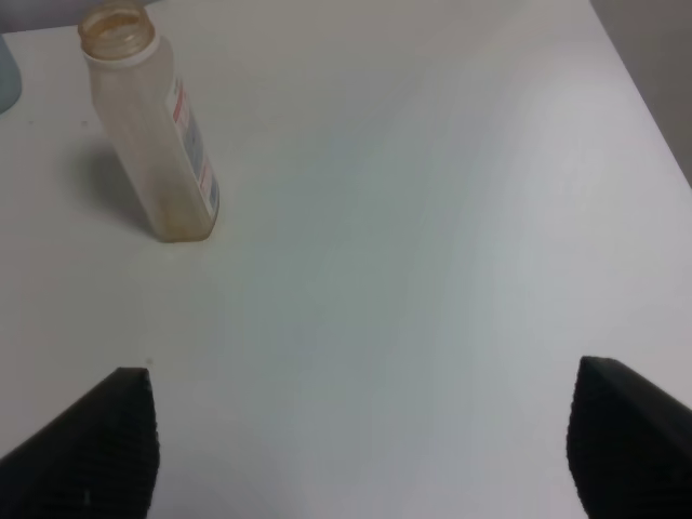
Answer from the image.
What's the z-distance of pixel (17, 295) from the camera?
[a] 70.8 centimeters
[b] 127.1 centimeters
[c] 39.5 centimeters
c
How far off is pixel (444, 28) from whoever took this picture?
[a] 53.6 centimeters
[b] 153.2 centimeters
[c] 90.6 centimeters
a
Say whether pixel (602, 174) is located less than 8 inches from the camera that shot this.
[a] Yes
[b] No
b
